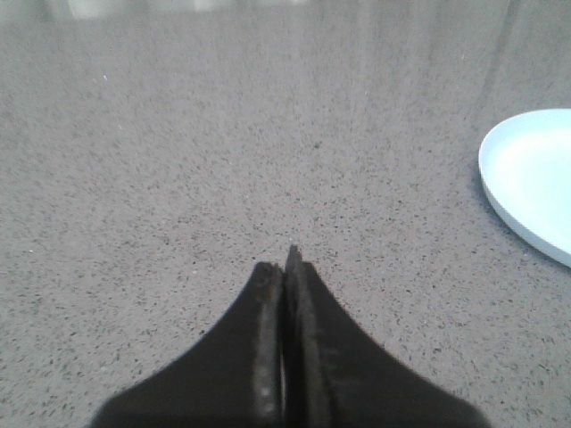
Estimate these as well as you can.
the depth at pixel 29,381? [centimeters] Number only. 24.2
Pixel 291,318 nearer to the lens than pixel 375,299? Return a boolean. True
Estimate depth: pixel 174,290. [centimeters] Number only. 28.3
Depth to pixel 539,295, please. [centimeters] Number only. 27.1
How much farther into the scene does pixel 428,42 lie than pixel 449,337? [centimeters] Number only. 28.6
